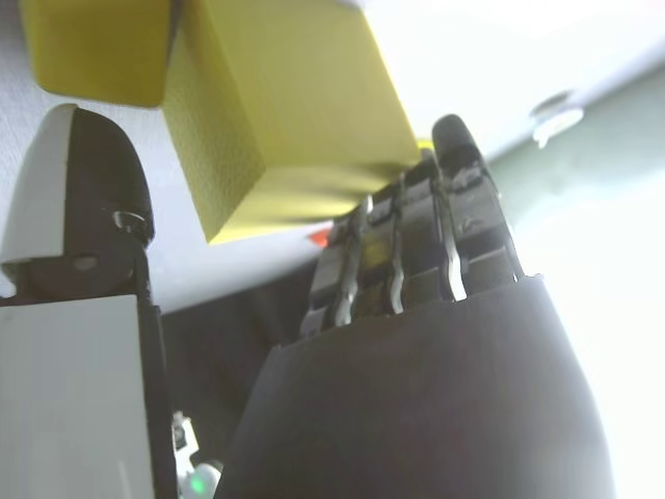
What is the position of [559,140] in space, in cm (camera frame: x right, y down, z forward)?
(24.0, -14.7, 40.2)

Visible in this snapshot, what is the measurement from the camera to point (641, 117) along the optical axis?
1.131ft

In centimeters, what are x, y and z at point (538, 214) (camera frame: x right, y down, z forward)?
(23.4, -6.5, 43.8)

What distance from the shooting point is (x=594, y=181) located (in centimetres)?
38.6

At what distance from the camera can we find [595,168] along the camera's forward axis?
38.2 centimetres

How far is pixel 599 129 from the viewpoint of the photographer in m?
0.372

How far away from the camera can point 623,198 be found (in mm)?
374

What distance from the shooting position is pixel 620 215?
38.1 centimetres

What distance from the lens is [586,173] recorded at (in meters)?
0.390

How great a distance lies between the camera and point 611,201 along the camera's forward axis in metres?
0.382

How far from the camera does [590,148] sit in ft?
1.250
